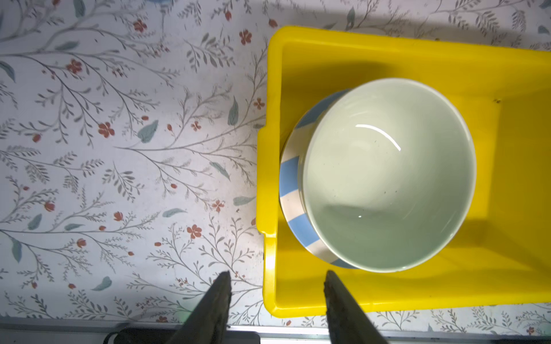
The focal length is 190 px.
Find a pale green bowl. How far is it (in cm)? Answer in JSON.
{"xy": [389, 161], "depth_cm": 21.8}
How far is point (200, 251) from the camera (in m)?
0.269
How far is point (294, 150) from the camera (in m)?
0.220
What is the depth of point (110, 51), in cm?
23.5
